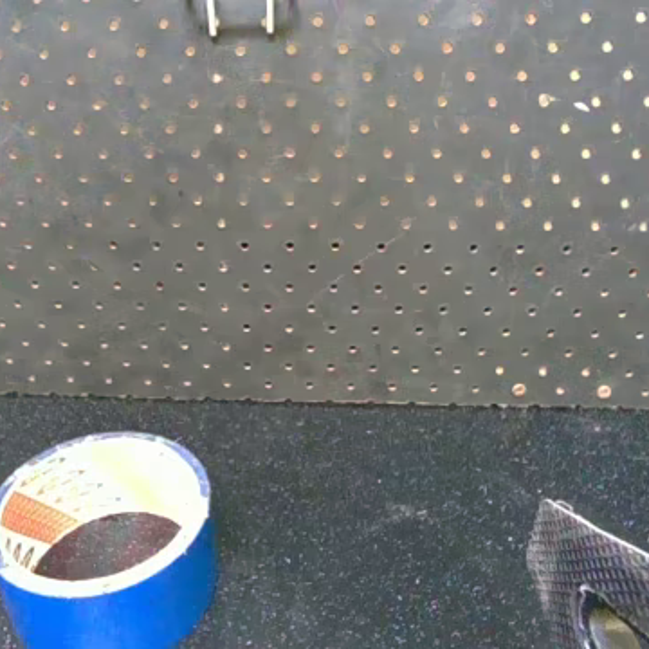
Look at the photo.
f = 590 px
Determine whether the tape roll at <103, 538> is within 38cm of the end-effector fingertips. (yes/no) yes
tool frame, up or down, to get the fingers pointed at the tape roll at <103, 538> down
